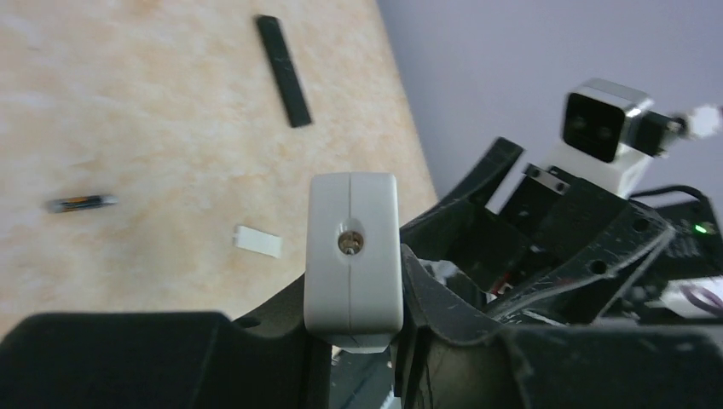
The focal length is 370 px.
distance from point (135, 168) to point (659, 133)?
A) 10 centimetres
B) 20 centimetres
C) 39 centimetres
C
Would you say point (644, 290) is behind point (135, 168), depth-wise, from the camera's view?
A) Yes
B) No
B
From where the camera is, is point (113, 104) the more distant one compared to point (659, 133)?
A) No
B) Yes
B
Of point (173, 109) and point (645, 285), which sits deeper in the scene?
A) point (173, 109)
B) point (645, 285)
A
